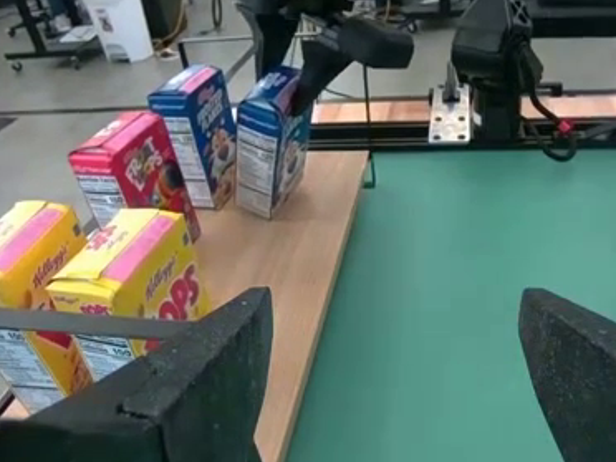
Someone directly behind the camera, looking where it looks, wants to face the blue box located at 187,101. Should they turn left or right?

left

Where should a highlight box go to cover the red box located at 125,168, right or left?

left

